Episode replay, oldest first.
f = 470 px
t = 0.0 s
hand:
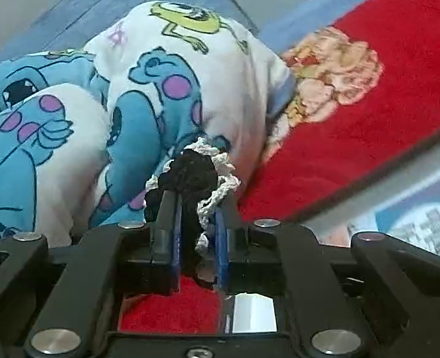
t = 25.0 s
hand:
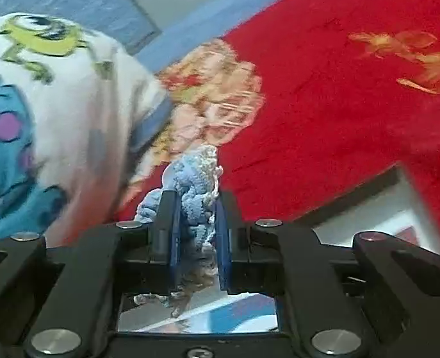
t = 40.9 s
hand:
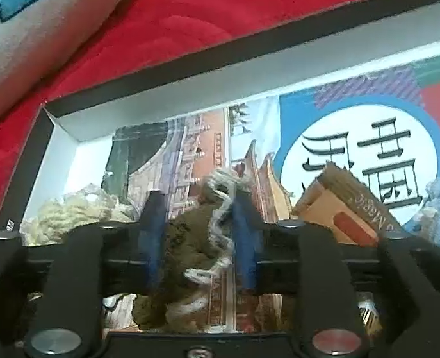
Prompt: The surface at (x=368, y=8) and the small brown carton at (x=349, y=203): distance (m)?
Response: 0.122 m.

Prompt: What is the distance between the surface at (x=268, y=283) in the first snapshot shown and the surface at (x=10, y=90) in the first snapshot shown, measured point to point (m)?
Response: 0.758 m.

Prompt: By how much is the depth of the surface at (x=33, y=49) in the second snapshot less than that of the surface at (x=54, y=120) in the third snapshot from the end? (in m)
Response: 0.090 m.

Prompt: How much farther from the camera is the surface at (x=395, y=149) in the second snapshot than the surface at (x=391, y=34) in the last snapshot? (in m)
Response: 0.114 m.

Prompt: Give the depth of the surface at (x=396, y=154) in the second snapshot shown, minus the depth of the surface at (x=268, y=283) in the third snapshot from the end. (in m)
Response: 0.244 m.

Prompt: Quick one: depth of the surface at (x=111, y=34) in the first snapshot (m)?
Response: 0.704 m.

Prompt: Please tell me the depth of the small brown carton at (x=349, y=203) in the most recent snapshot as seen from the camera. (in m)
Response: 0.158 m.

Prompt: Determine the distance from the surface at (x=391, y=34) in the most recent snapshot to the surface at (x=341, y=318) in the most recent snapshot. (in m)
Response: 0.202 m.

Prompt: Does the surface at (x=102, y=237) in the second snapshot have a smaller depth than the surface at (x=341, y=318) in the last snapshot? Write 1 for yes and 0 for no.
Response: 0

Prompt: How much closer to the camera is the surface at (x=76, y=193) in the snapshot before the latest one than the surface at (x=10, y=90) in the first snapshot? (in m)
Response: 0.251 m.

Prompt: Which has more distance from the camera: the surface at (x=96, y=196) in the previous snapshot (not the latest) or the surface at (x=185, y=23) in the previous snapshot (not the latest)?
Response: The surface at (x=185, y=23) in the previous snapshot (not the latest).

